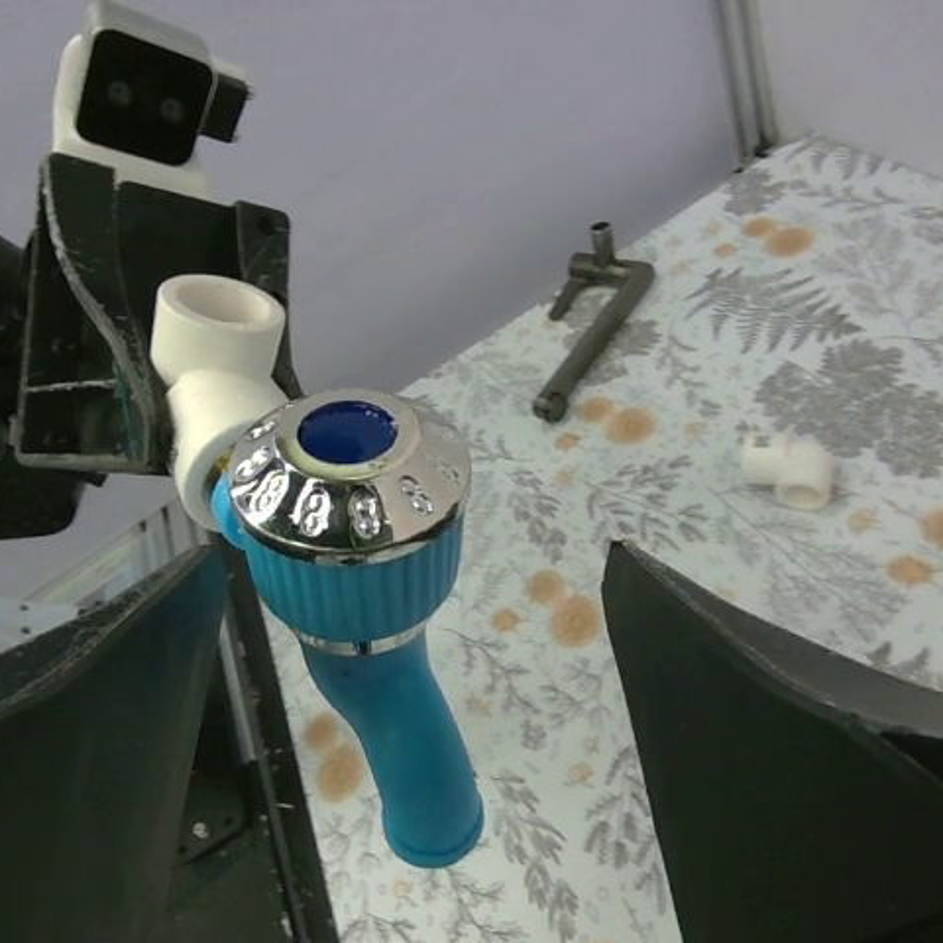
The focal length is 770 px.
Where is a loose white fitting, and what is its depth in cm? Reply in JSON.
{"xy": [784, 470], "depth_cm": 51.2}
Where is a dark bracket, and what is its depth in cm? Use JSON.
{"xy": [602, 331], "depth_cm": 70.1}
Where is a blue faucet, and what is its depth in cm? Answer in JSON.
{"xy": [364, 592], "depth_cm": 14.0}
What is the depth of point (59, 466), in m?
0.228
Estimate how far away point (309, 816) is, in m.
0.546
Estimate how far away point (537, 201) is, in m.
0.802
